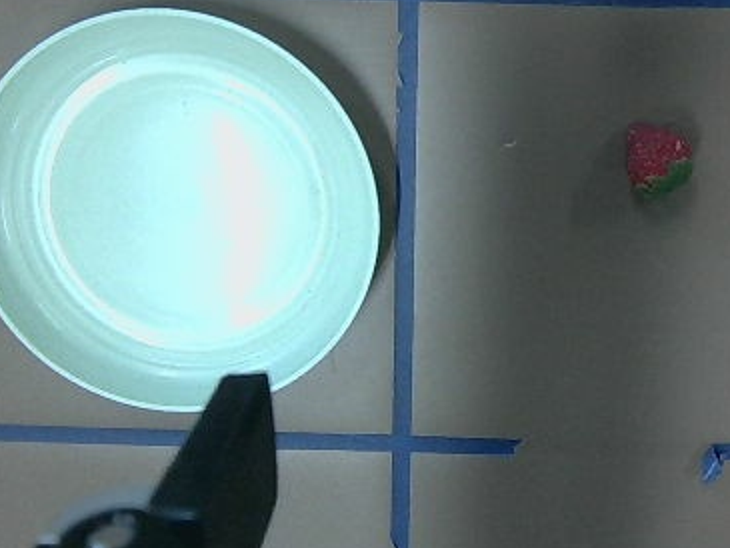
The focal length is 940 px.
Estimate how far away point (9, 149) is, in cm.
44.9
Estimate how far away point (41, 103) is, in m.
0.446
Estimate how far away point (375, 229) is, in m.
0.452
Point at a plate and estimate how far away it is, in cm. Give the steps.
Pixel: (173, 205)
Edge pixels: (170, 11), (170, 409)
Size in pixels = 409 − 11 = 398 px
True size ≈ 19.8 cm
Distance = focal length × true size ÷ size in pixels = 940 × 19.8 ÷ 398 = 46.8 cm
